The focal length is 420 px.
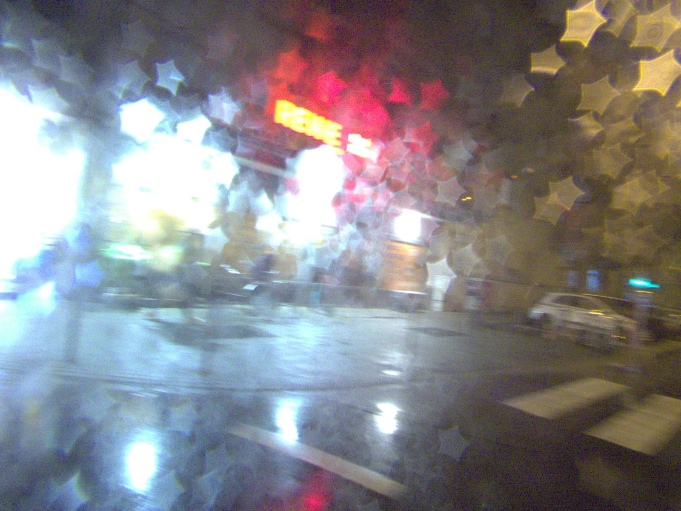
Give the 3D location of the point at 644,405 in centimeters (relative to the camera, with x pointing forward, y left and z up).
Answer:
(674, -475, -226)

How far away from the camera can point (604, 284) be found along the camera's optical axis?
34.7 metres

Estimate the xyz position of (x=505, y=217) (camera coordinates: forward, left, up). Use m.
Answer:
(21.55, -8.28, 1.81)

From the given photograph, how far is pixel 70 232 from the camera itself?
8.10 metres

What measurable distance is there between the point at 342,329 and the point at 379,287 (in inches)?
212

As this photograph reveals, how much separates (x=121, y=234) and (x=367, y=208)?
7.82 metres

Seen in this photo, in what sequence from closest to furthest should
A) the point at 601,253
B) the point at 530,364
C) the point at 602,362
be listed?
1. the point at 530,364
2. the point at 602,362
3. the point at 601,253

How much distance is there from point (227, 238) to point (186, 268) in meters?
3.00

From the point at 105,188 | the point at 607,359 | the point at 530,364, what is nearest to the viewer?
the point at 105,188

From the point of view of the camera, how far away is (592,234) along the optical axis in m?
31.8

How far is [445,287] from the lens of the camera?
1726 centimetres

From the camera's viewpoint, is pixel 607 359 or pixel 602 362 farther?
pixel 607 359

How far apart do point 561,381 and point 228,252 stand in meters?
7.67

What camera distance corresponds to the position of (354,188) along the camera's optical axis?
36.2ft

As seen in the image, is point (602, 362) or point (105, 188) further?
point (602, 362)

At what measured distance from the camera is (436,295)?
17344mm

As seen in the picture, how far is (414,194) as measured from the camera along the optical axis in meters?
14.4

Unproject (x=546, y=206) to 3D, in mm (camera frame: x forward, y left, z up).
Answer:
(25100, -11966, 2734)

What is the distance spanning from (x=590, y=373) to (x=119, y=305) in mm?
9823

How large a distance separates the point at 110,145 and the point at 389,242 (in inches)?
368

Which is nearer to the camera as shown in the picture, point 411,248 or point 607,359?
point 607,359

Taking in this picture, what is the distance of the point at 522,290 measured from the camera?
2371 centimetres

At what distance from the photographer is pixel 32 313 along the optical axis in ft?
21.8
